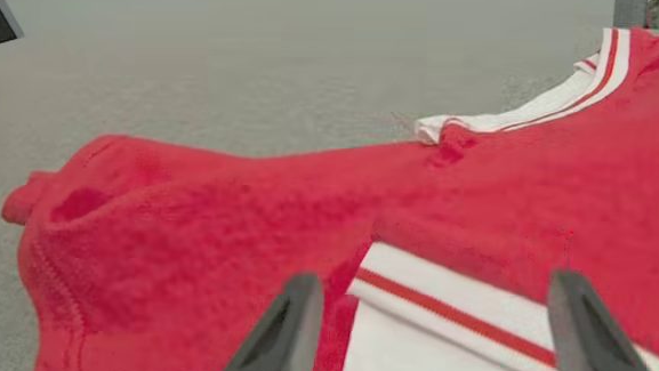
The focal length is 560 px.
Operator: I'm checking: pixel 282,132 further than 50 cm from the camera? True or false?
Robot: false
Operator: How far does the camera sit from pixel 185,97, in centimetres?
Robot: 37.6 cm
Operator: What's nearer the camera in this picture, pixel 200,298 or pixel 260,370?
Robot: pixel 260,370
